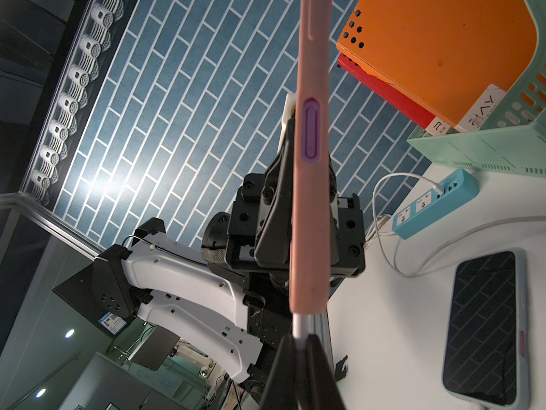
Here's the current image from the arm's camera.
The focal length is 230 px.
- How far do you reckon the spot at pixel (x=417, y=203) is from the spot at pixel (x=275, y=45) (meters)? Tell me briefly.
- Just about 0.494 meters.
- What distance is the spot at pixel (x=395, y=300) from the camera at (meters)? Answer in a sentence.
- The depth is 0.362 meters.
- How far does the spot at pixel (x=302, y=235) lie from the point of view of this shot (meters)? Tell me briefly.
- Close to 0.068 meters.
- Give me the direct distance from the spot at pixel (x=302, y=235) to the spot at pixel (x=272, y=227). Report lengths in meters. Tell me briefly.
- Roughly 0.067 meters.
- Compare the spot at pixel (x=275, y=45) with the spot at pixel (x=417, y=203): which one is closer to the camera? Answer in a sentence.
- It's the spot at pixel (x=417, y=203).
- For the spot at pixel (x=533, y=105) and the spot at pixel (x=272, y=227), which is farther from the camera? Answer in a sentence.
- The spot at pixel (x=533, y=105) sits farther back.
